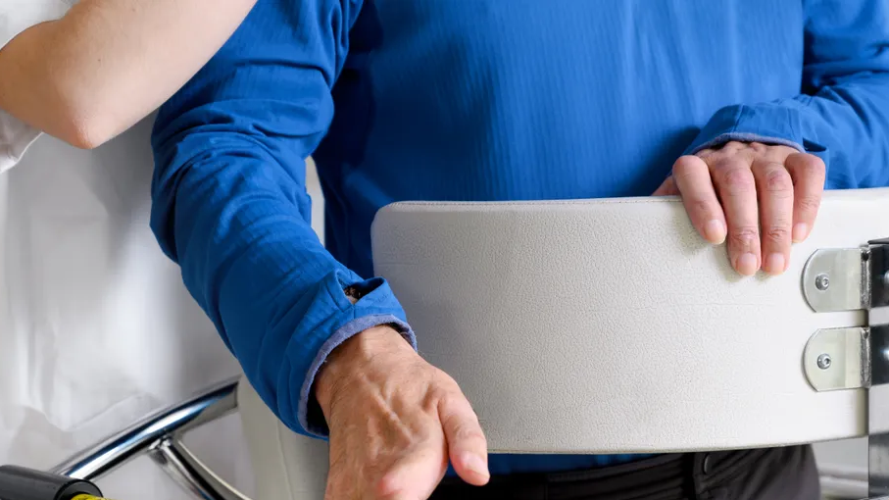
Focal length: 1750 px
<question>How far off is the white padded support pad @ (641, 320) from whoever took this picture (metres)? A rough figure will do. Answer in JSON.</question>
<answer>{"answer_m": 1.00}</answer>
